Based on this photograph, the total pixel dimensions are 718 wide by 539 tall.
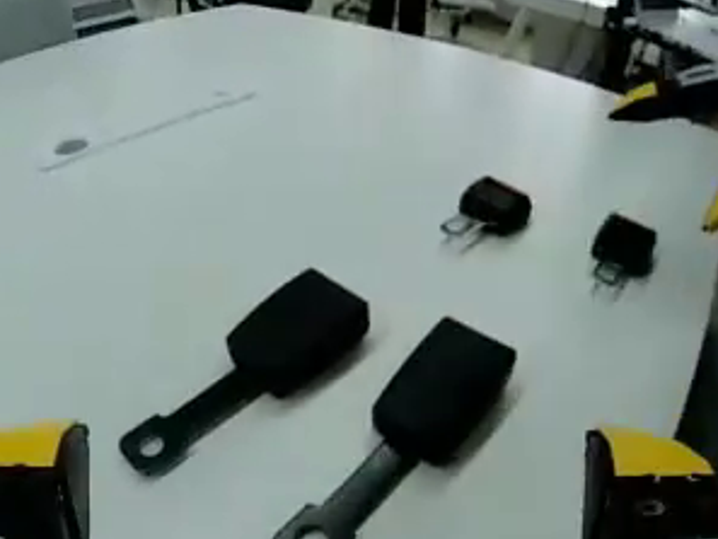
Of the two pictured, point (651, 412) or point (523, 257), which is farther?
point (523, 257)

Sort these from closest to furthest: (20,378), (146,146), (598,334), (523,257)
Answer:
(20,378)
(598,334)
(523,257)
(146,146)

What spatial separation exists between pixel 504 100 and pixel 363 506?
591 mm

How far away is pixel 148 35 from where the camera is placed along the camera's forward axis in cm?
89.8

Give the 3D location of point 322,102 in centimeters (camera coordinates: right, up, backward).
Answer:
(-4.5, 20.9, -61.7)

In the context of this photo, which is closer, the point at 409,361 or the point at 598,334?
the point at 409,361

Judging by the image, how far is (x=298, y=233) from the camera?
1.308ft

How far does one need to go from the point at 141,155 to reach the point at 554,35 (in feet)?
6.80

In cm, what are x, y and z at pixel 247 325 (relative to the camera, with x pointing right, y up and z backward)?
(-6.2, -3.2, -28.3)

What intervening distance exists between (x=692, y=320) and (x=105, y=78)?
2.649 ft

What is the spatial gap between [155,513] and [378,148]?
0.41 meters

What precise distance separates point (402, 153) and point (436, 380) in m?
0.31

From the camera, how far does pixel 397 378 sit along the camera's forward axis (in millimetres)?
257

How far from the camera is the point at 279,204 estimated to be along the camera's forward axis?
0.43 m

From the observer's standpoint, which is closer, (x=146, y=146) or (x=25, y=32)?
(x=146, y=146)

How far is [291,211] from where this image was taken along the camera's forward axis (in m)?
0.42

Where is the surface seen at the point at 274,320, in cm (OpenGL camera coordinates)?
(-4.7, -2.9, -28.5)

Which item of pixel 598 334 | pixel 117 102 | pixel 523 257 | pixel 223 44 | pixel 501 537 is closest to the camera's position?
pixel 501 537

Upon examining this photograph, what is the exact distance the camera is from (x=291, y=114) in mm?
580

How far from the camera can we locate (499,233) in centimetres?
40.7

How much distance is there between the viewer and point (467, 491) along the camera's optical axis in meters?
0.24

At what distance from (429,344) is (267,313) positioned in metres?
0.09

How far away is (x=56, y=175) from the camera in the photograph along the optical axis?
44.7cm
